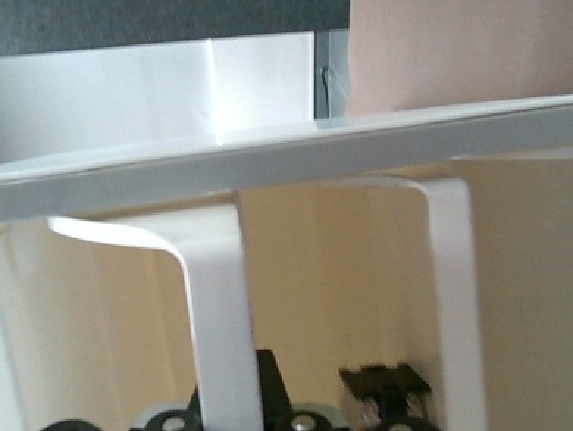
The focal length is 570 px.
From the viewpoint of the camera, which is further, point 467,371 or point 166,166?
point 467,371

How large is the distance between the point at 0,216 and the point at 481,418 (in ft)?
0.482

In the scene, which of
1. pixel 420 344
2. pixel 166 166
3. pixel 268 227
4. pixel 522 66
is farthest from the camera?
pixel 522 66

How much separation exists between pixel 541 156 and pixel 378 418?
11.2 cm

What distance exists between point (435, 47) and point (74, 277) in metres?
0.288

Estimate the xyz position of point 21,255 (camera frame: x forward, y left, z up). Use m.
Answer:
(0.170, 0.079, -0.012)

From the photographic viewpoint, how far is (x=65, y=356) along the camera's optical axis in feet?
0.644

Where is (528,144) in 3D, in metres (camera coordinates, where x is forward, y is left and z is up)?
(0.158, -0.067, 0.020)

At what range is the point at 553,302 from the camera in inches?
9.16

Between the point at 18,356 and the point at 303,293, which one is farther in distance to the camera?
the point at 303,293

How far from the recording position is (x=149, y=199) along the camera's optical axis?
0.477 feet

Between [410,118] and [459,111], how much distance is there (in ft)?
0.047

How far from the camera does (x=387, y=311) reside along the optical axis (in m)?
0.227

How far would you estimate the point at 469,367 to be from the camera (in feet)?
0.560

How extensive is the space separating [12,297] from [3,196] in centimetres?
3.7

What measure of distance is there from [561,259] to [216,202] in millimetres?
146

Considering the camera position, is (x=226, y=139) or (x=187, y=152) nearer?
(x=187, y=152)

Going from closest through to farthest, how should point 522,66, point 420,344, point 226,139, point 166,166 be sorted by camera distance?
1. point 166,166
2. point 226,139
3. point 420,344
4. point 522,66

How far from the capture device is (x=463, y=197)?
0.161 m

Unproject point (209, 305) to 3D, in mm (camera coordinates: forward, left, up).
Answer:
(123, 17, -19)

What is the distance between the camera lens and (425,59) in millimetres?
407

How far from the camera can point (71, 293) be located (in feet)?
0.673

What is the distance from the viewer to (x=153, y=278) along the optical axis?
9.40 inches
